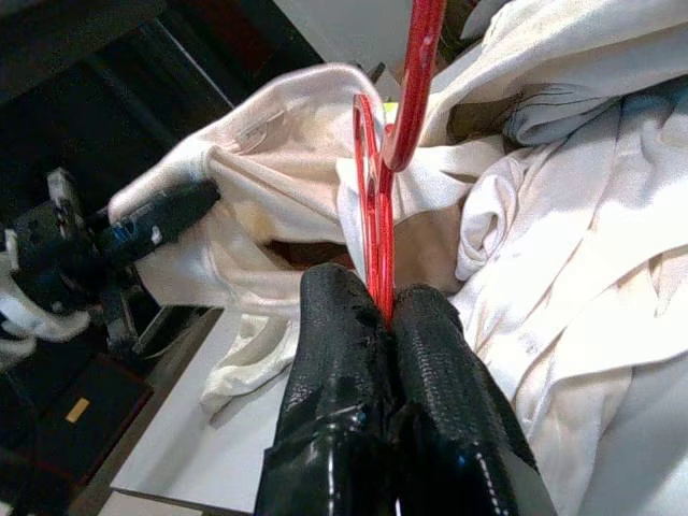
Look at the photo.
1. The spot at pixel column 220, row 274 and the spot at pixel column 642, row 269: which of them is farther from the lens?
The spot at pixel column 220, row 274
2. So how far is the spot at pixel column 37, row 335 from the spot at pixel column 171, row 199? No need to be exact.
5 inches
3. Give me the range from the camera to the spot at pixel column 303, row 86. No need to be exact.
10 inches
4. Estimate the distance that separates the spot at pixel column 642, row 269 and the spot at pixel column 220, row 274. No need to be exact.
8 inches
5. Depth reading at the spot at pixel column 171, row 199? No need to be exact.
9 inches
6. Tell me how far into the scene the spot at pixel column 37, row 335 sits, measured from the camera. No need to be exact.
10 inches
